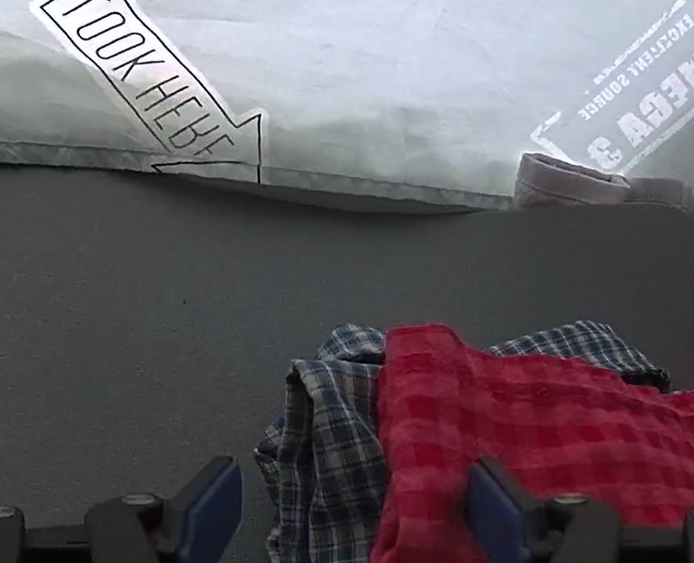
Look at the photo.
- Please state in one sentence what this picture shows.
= The picture shows red and blue checked fabric items on a dark grey surface, with a pale printed bag behind them and gripper jaws in the foreground.
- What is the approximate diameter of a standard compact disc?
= About 12 centimetres
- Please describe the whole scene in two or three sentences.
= A red checked cloth lies partly over blue plaid fabric on a dark grey surface. Behind them is a pale, translucent bag or sheet with printed lettering, and a small mauve or greyish rolled item rests near its right side. Two dark gripper jaws with blue pads extend into view at the bottom.
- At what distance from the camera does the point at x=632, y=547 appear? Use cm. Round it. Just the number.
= 9
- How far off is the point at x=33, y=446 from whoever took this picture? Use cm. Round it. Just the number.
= 22
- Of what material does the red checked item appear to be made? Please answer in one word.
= Fabric
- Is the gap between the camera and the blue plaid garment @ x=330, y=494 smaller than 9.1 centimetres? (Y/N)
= N
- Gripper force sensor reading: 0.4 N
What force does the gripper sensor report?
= The gripper sensor reports a force of 0.4 N.
